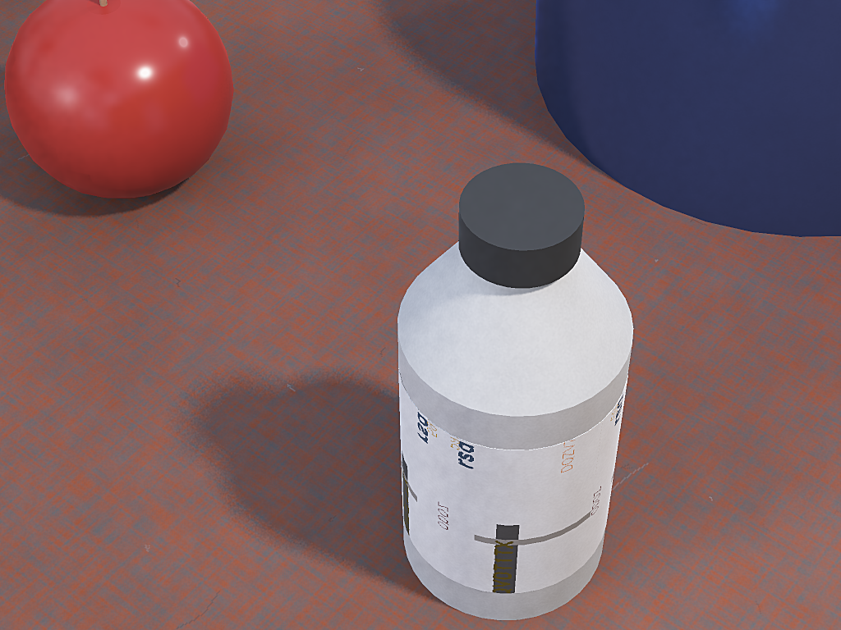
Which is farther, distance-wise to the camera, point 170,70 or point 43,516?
point 170,70

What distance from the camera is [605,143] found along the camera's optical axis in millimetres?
568

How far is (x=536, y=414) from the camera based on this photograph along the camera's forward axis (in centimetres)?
37.9

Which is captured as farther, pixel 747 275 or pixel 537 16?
pixel 537 16

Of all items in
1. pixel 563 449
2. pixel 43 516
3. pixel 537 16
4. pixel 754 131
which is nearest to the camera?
pixel 563 449

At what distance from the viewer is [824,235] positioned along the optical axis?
0.555m

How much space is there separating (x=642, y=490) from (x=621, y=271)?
95 mm

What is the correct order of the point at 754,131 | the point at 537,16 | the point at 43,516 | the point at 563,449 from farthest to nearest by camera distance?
1. the point at 537,16
2. the point at 754,131
3. the point at 43,516
4. the point at 563,449

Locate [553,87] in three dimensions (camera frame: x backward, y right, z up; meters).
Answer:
(-0.588, 0.051, 0.087)

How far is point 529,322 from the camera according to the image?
372 millimetres

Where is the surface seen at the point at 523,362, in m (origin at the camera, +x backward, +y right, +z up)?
(-0.375, 0.025, -0.012)

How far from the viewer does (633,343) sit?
0.522 meters

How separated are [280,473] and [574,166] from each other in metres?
0.175

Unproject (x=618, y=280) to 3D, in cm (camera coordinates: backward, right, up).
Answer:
(-54.2, 6.9, 1.2)

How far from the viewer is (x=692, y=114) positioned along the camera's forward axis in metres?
0.528

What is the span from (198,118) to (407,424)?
17.3 centimetres

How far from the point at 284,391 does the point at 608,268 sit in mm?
124

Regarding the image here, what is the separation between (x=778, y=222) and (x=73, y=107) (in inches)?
9.84

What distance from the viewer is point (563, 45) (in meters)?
0.565

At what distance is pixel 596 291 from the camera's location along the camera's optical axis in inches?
15.11

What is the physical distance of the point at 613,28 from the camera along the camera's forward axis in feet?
1.733

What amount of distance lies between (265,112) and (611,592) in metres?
0.247

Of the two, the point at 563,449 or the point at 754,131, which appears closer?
the point at 563,449
